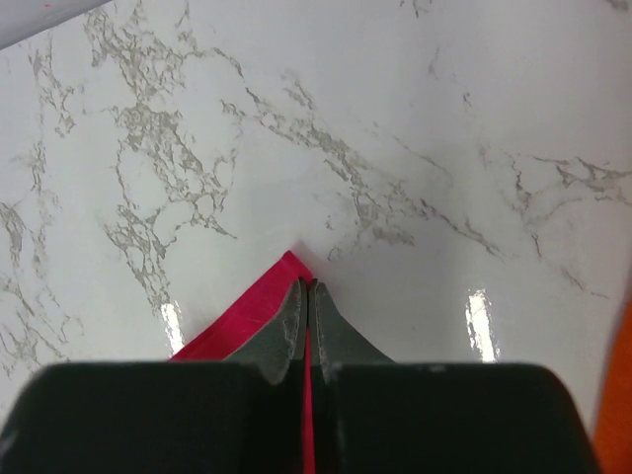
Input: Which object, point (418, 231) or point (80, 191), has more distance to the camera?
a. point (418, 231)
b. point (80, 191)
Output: b. point (80, 191)
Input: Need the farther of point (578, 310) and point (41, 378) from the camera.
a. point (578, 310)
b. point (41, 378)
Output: a. point (578, 310)
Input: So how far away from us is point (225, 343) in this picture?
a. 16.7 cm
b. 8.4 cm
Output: a. 16.7 cm
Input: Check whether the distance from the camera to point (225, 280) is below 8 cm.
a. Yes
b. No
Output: b. No
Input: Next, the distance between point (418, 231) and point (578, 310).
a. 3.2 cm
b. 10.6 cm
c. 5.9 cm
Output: c. 5.9 cm
